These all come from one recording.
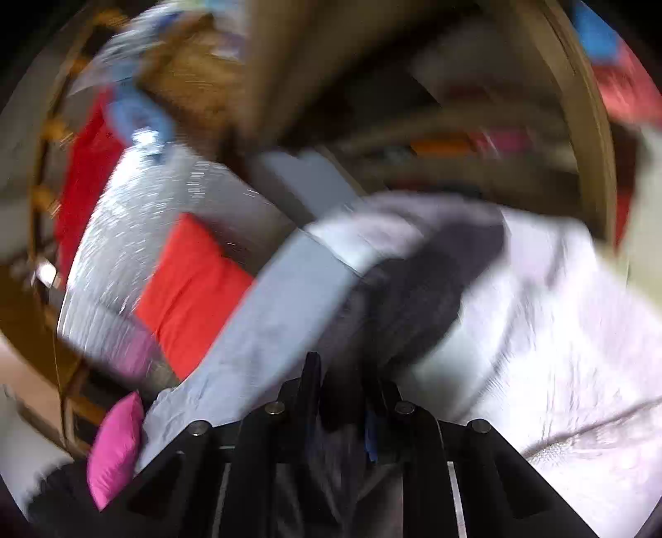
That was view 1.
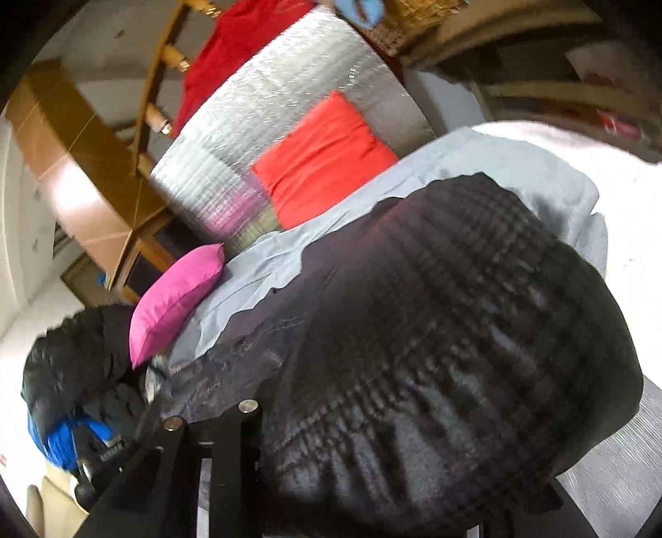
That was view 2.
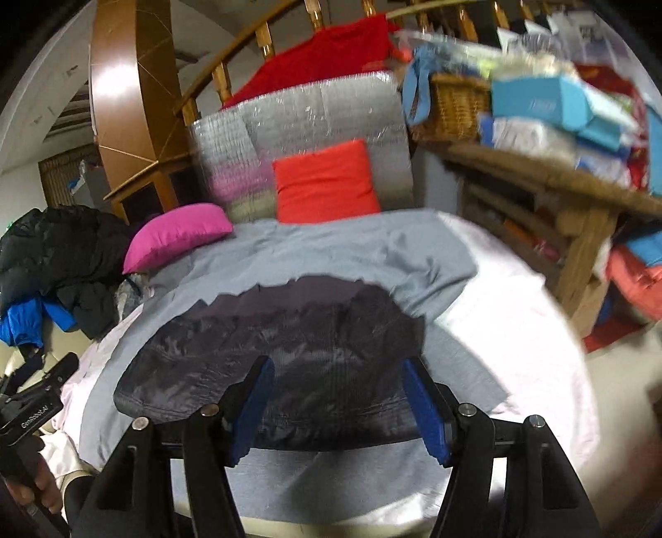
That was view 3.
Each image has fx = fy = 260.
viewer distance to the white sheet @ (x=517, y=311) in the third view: 36.9 centimeters
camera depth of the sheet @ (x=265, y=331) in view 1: 35.3 centimeters
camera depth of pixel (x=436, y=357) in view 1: 17.0 centimeters
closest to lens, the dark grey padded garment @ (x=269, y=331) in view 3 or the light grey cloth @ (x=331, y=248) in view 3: The dark grey padded garment
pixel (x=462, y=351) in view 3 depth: 33.3 centimeters
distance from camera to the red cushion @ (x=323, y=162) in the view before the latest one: 67.1 centimeters
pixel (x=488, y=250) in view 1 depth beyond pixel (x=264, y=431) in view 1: 13.0 centimeters
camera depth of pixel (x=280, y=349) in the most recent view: 31.8 centimeters
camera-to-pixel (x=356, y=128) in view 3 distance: 92.8 centimeters
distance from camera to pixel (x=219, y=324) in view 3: 41.5 centimeters
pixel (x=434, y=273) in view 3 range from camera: 46.6 centimeters
